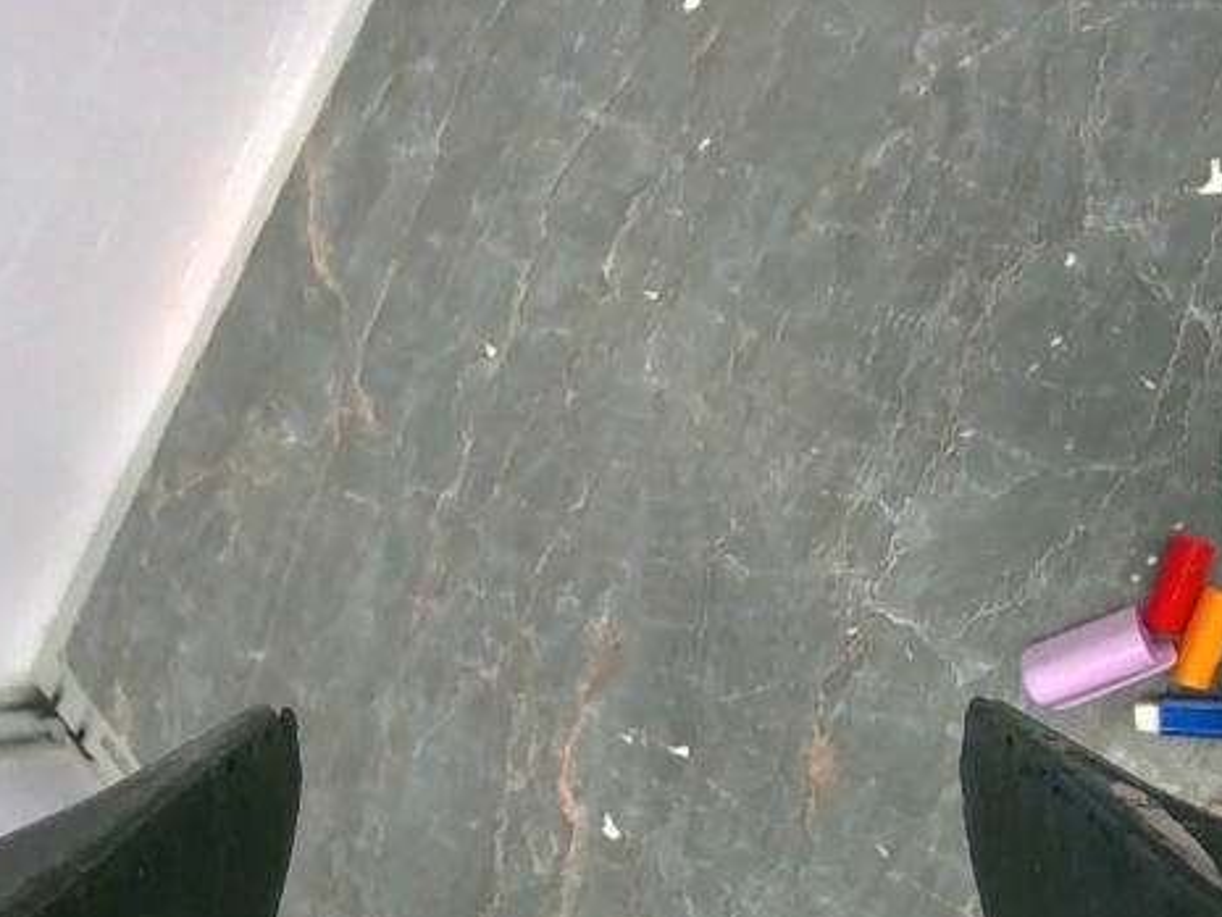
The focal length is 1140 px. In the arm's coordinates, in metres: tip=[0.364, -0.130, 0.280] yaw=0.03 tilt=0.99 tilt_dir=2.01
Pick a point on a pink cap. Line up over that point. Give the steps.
Pink cap: at (1099, 658)
Where the gripper would land: (1046, 629)
Error right in the image ≈ 0.020 m
Error up in the image ≈ -0.008 m
Image right, in the arm's axes = (cos(yaw), sin(yaw)) = (cos(0.03), sin(0.03)) = (1.000, 0.030)
Image up, in the arm's axes = (-sin(yaw), cos(yaw)) = (-0.030, 1.000)
Move = error right × image right + error up × image up = 0.020 × (1.000, 0.030) + (-0.008) × (-0.030, 1.000) = (0.020, -0.007) m
Target = tip + move = (0.364, -0.130) + (0.020, -0.007) = (0.384, -0.137) m
Distance to move = √(0.020² + (-0.007)²) = 0.021 m
Lined up before the move (within 0.02 m)? 0.021 ≥ 0.02, so no
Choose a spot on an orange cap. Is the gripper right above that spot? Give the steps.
Orange cap: at (1215, 618)
Where the gripper would land: (1046, 629)
Error right in the image ≈ 0.051 m
Error up in the image ≈ 0.004 m
Image right, in the arm's axes = (cos(yaw), sin(yaw)) = (cos(0.03), sin(0.03)) = (1.000, 0.030)
Image up, in the arm's axes = (-sin(yaw), cos(yaw)) = (-0.030, 1.000)
Move = error right × image right + error up × image up = 0.051 × (1.000, 0.030) + 0.004 × (-0.030, 1.000) = (0.051, 0.006) m
Target = tip + move = (0.364, -0.130) + (0.051, 0.006) = (0.415, -0.124) m
Distance to move = √(0.051² + 0.006²) = 0.051 m
Lined up (within 0.02 m)? 0.051 ≥ 0.02, so no
